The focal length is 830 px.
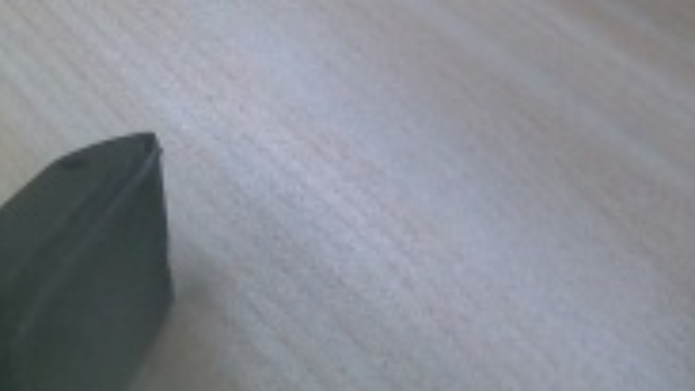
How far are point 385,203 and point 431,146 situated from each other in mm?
10

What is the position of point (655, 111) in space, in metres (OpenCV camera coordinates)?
(0.043, -0.012, 0.112)

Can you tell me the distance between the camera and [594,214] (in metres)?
0.11

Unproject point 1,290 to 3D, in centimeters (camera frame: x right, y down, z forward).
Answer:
(-2.6, 0.7, 6.6)

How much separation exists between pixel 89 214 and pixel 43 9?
6.4cm

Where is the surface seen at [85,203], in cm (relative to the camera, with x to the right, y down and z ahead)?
(-2.4, 0.1, 7.9)

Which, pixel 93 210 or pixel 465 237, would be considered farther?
pixel 465 237

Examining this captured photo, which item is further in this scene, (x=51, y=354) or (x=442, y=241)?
(x=442, y=241)

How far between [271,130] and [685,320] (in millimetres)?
60

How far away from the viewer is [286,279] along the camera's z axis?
10.8 cm

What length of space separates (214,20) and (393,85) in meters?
0.03

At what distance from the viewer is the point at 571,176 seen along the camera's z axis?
109 mm

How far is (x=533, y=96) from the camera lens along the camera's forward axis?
0.12 meters

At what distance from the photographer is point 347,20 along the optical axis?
0.12 metres

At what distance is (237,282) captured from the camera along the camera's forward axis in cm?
10.8

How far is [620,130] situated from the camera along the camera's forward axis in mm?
111

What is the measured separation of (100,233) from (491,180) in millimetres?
53

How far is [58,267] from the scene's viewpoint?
71 millimetres

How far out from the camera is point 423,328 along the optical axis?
10.3cm

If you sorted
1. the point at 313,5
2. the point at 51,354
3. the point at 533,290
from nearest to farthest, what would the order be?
the point at 51,354
the point at 533,290
the point at 313,5

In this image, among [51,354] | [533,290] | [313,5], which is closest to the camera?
[51,354]

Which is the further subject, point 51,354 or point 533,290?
point 533,290
